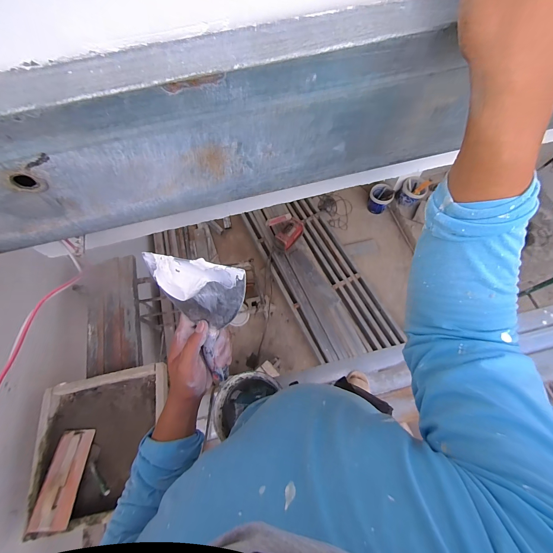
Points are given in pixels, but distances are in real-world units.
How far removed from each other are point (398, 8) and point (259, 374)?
1.227 m

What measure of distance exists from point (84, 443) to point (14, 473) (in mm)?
371

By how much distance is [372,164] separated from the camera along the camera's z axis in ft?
1.126

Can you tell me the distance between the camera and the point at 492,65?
0.181m

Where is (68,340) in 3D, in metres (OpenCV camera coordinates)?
(-1.193, 0.368, 1.580)

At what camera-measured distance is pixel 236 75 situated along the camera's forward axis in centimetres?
21.3

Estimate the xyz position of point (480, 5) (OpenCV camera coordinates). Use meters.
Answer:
(0.131, -0.173, 0.177)

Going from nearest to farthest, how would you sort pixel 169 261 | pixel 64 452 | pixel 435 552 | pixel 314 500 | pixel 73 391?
pixel 435 552
pixel 314 500
pixel 169 261
pixel 64 452
pixel 73 391

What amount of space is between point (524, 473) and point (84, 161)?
0.411 m

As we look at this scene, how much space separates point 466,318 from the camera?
0.895 ft

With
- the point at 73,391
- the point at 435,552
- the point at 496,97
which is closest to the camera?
the point at 435,552

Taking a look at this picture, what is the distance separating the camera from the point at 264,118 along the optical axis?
249 millimetres

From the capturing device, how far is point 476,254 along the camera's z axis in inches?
9.72

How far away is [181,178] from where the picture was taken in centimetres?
28.7

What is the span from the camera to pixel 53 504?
119.5 cm

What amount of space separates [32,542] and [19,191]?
5.571 feet

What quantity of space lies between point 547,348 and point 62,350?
2828mm

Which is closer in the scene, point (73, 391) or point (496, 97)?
point (496, 97)

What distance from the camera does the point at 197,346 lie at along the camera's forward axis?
0.355 metres

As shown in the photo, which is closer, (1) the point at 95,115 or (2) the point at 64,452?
(1) the point at 95,115

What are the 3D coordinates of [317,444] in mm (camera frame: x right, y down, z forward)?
(41, 165, 271)

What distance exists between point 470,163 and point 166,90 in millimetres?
241

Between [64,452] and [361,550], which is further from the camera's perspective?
[64,452]
